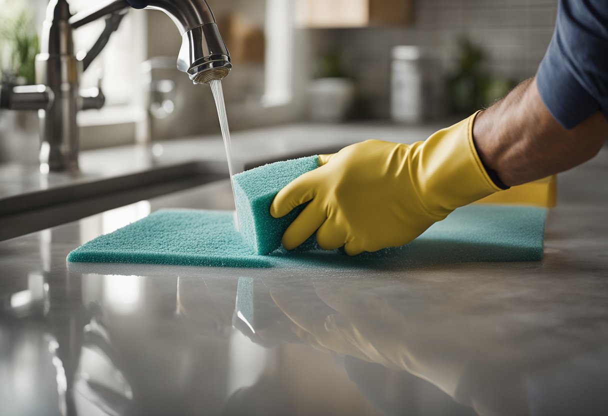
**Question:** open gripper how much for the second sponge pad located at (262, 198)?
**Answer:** 8.1 cm

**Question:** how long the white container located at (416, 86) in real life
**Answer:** 17.3 cm

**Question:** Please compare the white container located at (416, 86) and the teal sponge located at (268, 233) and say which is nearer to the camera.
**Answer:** the teal sponge

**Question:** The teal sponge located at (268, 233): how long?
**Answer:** 43.2 cm

